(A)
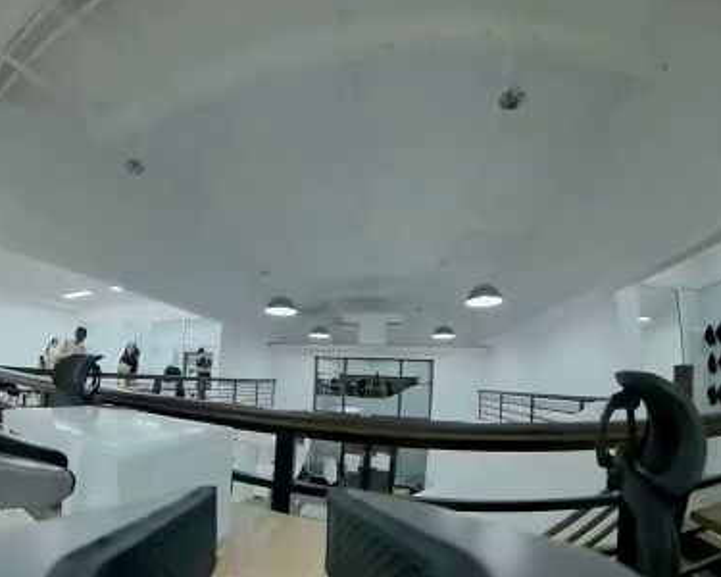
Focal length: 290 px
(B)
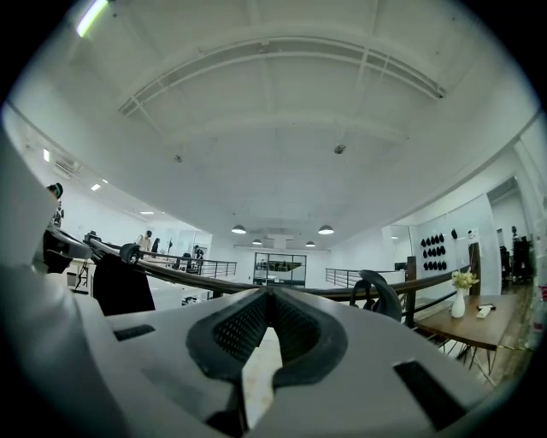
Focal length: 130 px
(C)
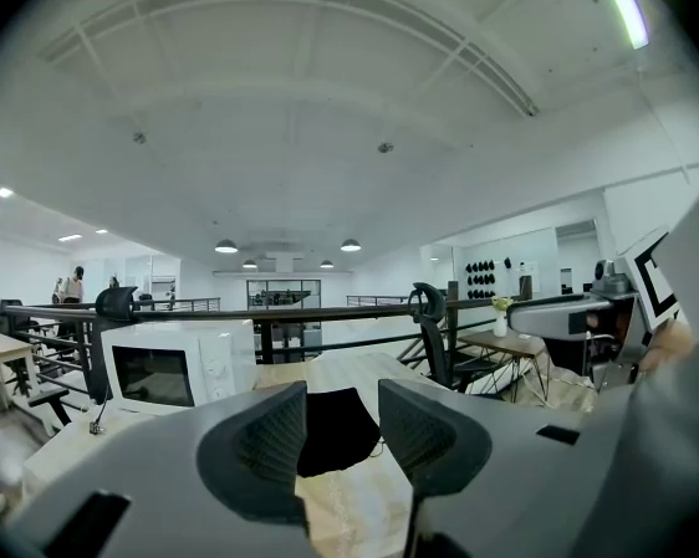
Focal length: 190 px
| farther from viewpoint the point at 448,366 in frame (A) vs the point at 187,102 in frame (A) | The point at 448,366 in frame (A) |
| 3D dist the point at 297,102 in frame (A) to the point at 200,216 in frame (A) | 2.01m |
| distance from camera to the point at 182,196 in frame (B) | 3.26m |
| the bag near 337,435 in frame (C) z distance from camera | 0.37m |
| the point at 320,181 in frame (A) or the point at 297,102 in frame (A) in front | The point at 297,102 in frame (A) |
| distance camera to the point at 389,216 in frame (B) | 2.63m |
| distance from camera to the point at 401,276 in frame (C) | 5.17m |
